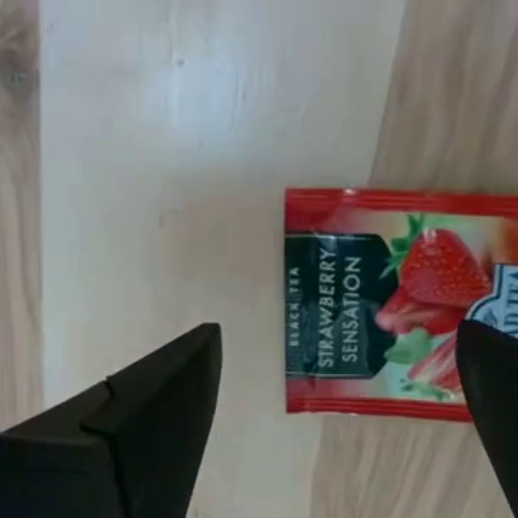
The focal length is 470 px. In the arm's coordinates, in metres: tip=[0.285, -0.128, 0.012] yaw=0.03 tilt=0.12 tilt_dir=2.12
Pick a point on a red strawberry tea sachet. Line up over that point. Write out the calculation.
Red strawberry tea sachet: pixel (441, 301)
Where the gripper would land: (340, 314)
Error right in the picture ~ 0.026 m
Error up in the picture ~ 0.005 m
Picture right, in the arm's axes = (cos(yaw), sin(yaw)) = (cos(0.03), sin(0.03)) = (1.000, 0.030)
Picture up, in the arm's axes = (-sin(yaw), cos(yaw)) = (-0.030, 1.000)
Move = error right * picture right + error up * picture up = 0.026 * (1.000, 0.030) + 0.005 * (-0.030, 1.000) = (0.026, 0.006) m
New position = tip + move = (0.285, -0.128) + (0.026, 0.006) = (0.311, -0.122) m
Distance to move = sqrt(0.026**2 + 0.006**2) = 0.027 m
Lined up already (within 0.02 m)? 0.027 >= 0.02, so no
